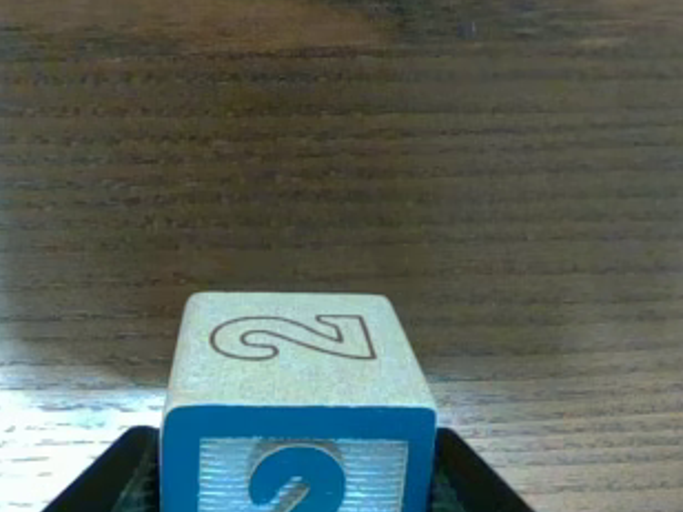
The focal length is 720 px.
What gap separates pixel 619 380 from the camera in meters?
0.119

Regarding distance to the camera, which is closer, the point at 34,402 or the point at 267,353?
the point at 267,353

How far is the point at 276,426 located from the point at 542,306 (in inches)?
2.06

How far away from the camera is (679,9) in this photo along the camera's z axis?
0.100m

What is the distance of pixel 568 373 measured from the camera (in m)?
0.117

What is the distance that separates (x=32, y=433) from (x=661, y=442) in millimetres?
101

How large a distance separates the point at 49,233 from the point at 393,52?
0.054 m

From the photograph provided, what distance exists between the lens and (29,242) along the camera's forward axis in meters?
0.099

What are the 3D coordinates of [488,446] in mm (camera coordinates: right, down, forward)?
(23, 30, 120)

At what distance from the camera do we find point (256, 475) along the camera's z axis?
0.080 m

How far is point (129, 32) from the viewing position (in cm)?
9.1

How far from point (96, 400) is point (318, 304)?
3.8 centimetres

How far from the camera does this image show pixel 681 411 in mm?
122

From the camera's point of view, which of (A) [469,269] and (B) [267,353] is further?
(A) [469,269]

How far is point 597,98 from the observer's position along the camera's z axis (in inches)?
4.04

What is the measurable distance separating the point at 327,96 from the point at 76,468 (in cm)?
7.0

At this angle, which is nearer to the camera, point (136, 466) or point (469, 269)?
point (136, 466)

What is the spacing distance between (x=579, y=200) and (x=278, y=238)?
0.044 metres

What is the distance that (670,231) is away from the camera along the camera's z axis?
0.111 m

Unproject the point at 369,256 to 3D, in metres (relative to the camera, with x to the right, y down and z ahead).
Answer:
(0.004, 0.000, 0.106)

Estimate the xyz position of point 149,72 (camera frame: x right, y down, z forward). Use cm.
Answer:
(-2.6, -2.5, 9.4)
